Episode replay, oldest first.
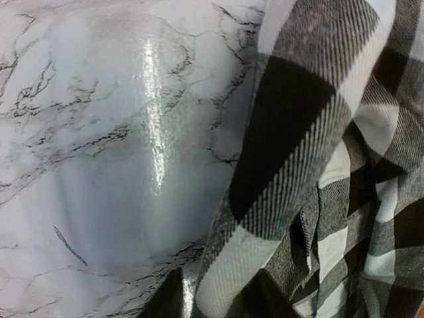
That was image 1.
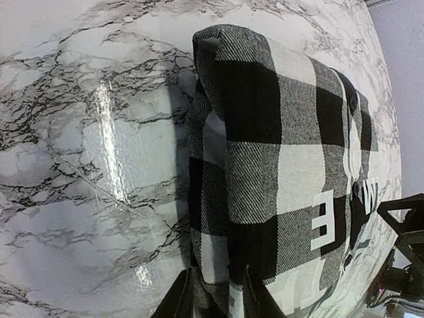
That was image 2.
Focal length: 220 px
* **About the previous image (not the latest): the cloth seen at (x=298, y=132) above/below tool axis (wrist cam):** 7 centimeters up
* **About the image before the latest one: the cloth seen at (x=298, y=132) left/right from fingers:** 2 centimeters right
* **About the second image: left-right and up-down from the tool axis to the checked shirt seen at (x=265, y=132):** 2 centimeters right, 6 centimeters up
